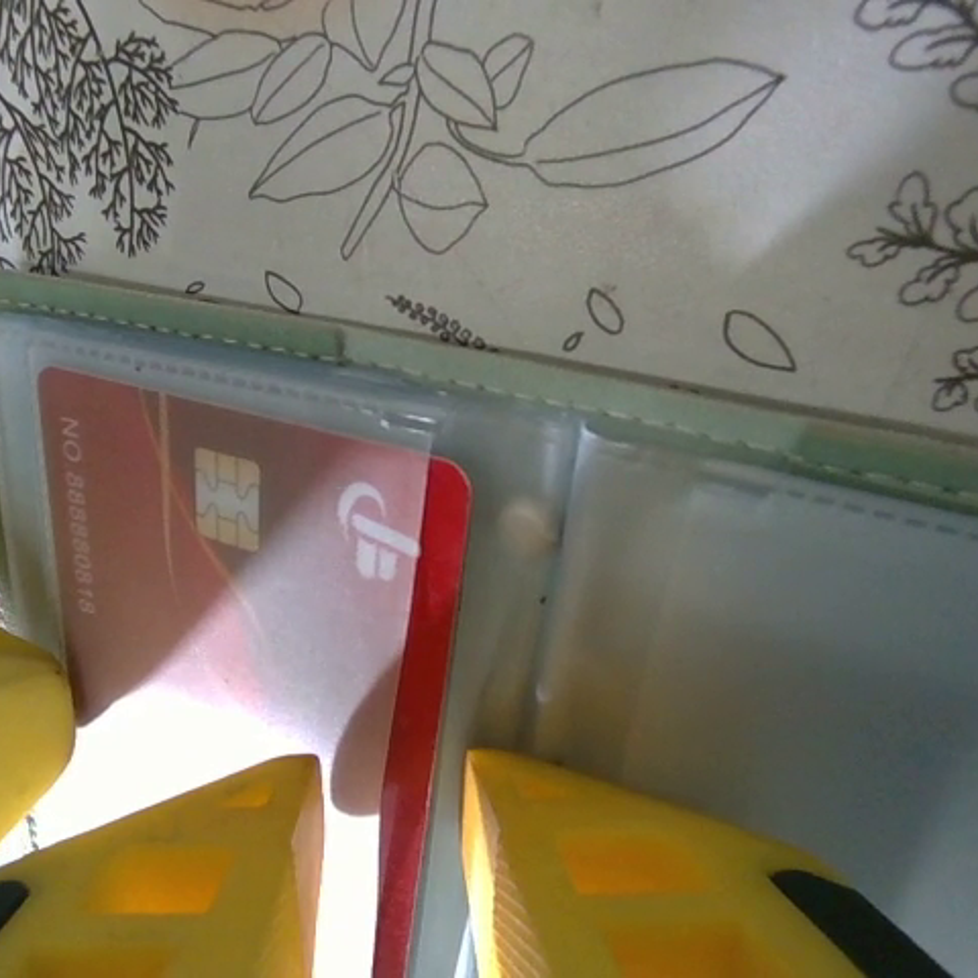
Lining up the fingers on the red credit card at (239, 549) means moving them 1.8 centimetres to the left and 2.7 centimetres up.
In the gripper's forward direction, the gap from the tips to the red credit card at (239, 549) measures 1.1 centimetres.
